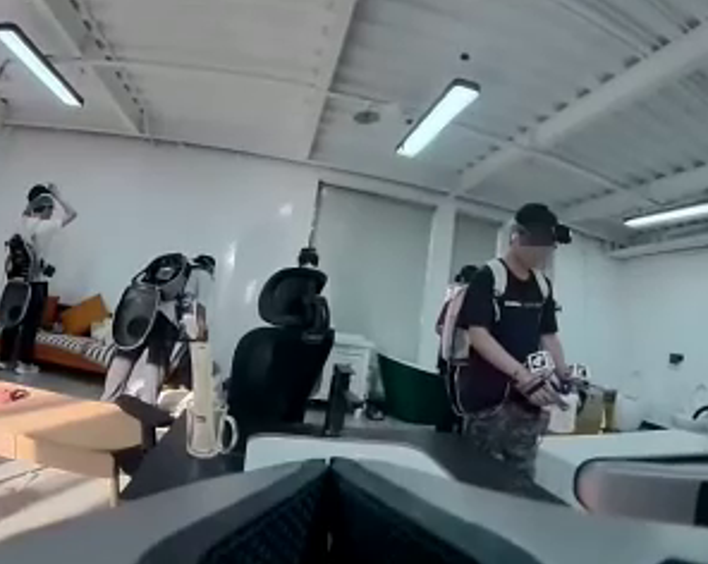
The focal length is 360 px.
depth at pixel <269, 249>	388.4 cm
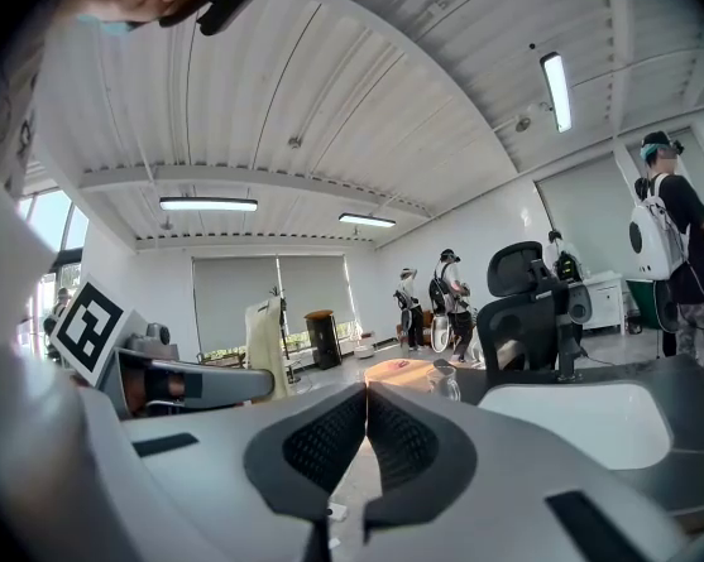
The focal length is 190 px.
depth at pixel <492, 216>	281.6 cm
